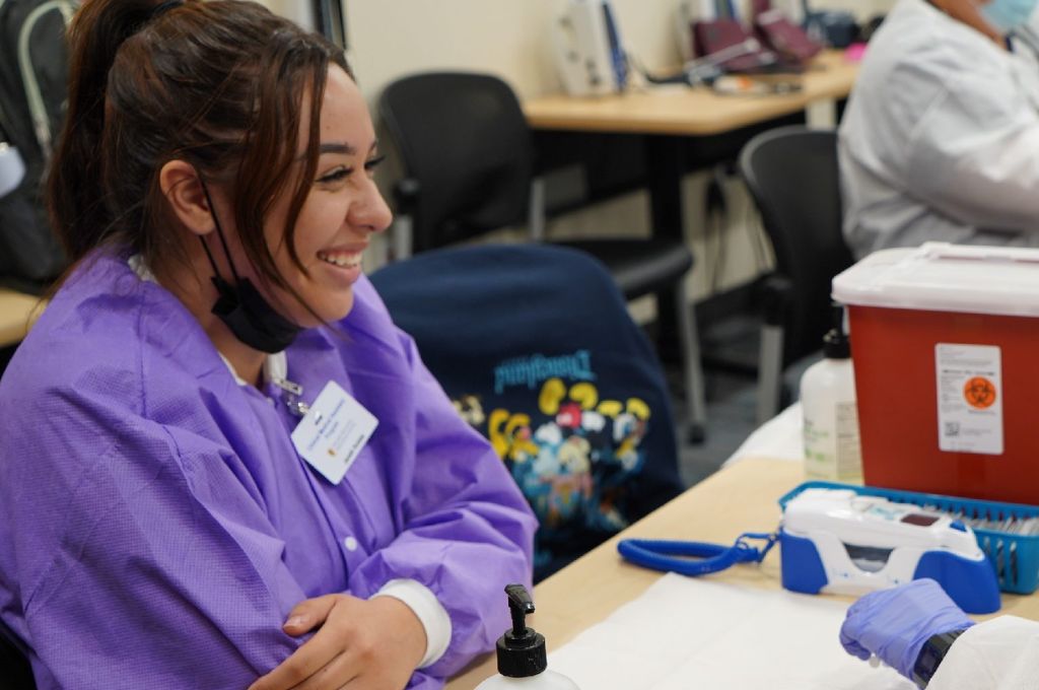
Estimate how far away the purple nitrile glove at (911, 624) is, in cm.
108.1
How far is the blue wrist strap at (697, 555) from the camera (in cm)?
135.6
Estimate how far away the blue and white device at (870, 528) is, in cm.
125.4
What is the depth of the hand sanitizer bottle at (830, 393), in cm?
145.1
